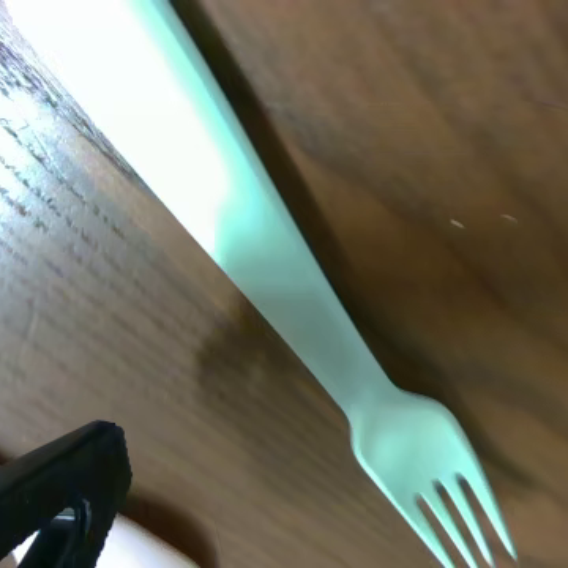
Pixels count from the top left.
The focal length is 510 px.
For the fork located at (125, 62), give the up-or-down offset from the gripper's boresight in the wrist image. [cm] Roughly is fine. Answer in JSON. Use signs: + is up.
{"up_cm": 7}

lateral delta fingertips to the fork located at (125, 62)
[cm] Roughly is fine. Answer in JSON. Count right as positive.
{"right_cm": -4}

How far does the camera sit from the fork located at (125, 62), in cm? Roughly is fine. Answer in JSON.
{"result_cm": 9}

